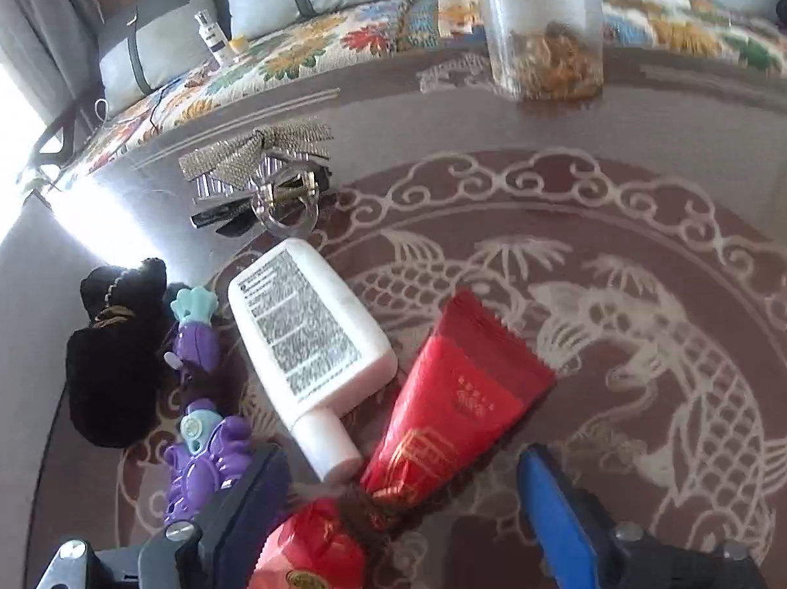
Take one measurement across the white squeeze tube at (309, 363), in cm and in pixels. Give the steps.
Real size ≈ 4.8 cm
Opposite edges: (266, 392), (375, 322)
Size in the image = √((375 - 266)² + (392 - 322)²) = 130 px
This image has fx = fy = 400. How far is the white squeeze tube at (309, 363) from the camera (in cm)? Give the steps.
Distance from the camera = focal length × real size / size in the image = 400 × 4.8 / 130 = 14.8 cm
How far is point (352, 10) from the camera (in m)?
0.698
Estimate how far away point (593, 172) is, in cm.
17.1
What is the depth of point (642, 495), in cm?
10.4
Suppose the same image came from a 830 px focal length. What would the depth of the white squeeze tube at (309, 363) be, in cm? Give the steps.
Distance from the camera = focal length × real size / size in the image = 830 × 4.8 / 130 = 30.6 cm
